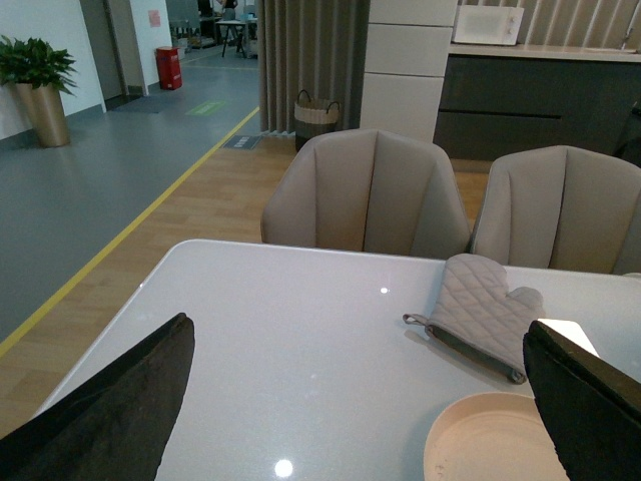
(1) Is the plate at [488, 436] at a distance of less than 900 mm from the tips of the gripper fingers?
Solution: Yep
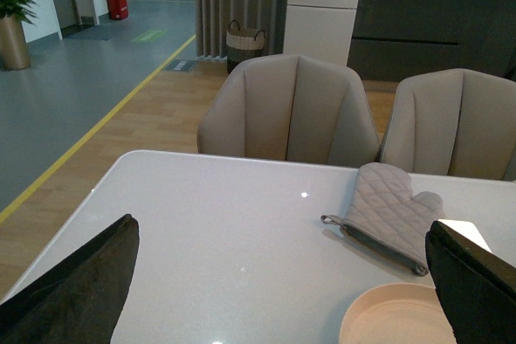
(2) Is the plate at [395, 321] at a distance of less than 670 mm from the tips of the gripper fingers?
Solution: Yep
